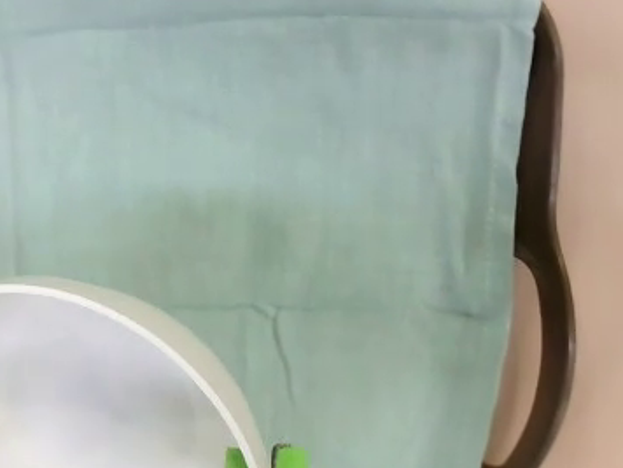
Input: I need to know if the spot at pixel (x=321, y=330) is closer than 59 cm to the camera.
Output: Yes
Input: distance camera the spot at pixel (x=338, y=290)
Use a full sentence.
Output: The distance between the lens and the spot at pixel (x=338, y=290) is 24.0 cm.
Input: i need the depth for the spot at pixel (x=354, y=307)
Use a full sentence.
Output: The spot at pixel (x=354, y=307) sits 24.1 cm from the camera.
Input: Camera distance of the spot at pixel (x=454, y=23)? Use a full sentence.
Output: The spot at pixel (x=454, y=23) sits 21.0 cm from the camera.
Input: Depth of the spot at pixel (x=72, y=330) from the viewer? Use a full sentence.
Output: The z-distance from the camera to the spot at pixel (x=72, y=330) is 15.6 cm.
